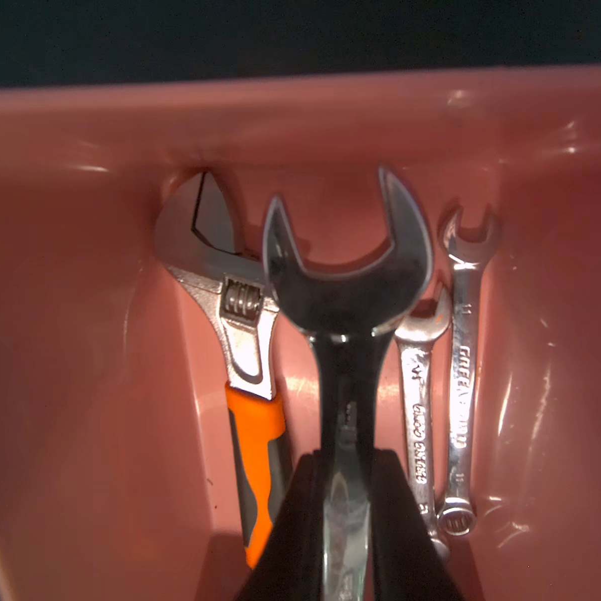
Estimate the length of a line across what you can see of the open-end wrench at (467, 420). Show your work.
Real size ~ 13.2 cm
Edge pixels: (467, 532), (469, 242)
Size in the image = sqrt((469 - 467)**2 + (532 - 242)**2) = 290 px
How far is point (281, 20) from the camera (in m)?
0.120
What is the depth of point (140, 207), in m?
0.119
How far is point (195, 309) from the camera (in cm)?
14.4
